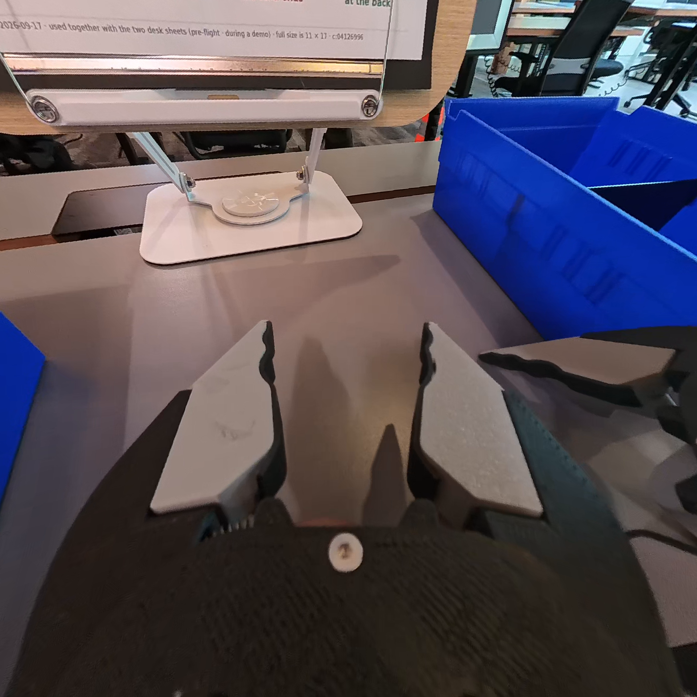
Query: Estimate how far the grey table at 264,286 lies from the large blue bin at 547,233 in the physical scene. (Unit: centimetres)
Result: ~22.5 centimetres
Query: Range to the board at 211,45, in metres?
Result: ~0.171 metres
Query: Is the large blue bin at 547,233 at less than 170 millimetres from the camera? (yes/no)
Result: no
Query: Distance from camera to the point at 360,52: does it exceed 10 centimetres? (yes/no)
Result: yes
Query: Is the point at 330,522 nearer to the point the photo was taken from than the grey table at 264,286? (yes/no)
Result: yes
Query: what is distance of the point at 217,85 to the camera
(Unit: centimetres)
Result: ~18.0 centimetres
